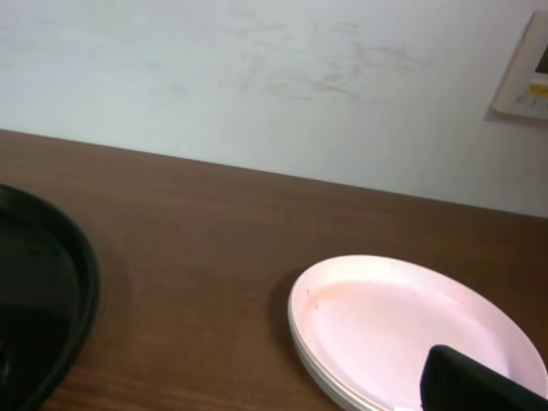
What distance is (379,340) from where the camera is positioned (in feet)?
1.207

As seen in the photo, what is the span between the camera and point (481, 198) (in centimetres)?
68.0

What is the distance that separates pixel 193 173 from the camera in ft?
1.918

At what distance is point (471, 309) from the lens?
0.412 meters

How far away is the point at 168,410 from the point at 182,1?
0.475 m

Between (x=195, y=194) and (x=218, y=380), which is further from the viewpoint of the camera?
(x=195, y=194)

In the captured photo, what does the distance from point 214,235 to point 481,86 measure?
1.345ft

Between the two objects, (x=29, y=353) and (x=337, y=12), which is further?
(x=337, y=12)

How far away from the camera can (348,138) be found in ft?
2.052

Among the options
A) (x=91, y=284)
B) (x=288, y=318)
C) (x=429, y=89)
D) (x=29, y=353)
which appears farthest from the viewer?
(x=429, y=89)

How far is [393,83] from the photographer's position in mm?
594

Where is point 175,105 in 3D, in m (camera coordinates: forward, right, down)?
(0.590, -0.140, -0.141)

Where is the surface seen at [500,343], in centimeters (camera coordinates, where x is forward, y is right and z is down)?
(38.3, 18.7, 11.6)

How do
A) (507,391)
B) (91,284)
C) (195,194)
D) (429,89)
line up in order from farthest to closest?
(429,89) → (195,194) → (91,284) → (507,391)

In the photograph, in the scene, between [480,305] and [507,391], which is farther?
[480,305]

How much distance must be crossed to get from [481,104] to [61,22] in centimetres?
57.2

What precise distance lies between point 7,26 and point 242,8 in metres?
0.315

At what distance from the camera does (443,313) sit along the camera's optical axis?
0.413 metres

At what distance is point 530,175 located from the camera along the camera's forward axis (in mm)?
664

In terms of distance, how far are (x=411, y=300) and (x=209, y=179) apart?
29.9 cm

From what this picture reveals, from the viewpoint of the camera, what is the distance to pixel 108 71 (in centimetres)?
56.2

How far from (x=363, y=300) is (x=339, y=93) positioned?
0.999 ft

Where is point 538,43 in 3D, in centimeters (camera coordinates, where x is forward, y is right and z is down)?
(57.2, 32.1, -19.9)
